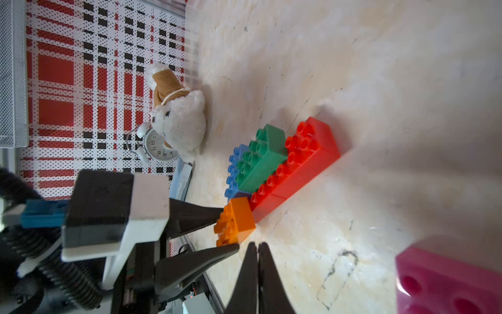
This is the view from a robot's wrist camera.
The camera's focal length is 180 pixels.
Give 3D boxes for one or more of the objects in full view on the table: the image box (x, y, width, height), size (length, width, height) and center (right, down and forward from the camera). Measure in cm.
- red toy block: [267, 117, 73, 82]; [6.6, 3.1, 3.0]; [4.1, 0.4, 14.8] cm

